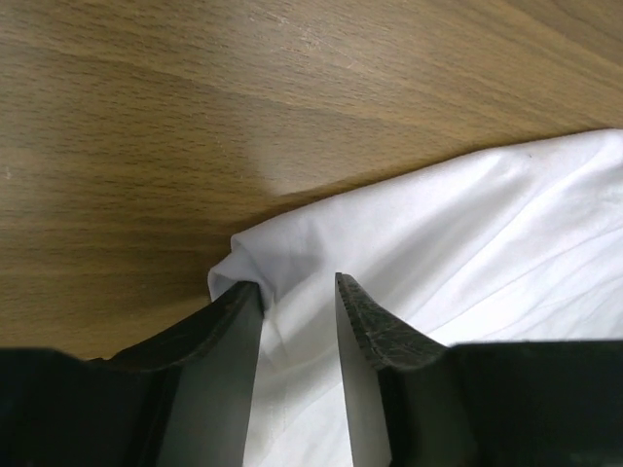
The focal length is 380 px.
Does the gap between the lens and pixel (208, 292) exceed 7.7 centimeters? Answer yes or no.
yes
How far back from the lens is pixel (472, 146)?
16.9 centimeters
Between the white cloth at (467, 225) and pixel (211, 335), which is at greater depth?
the white cloth at (467, 225)
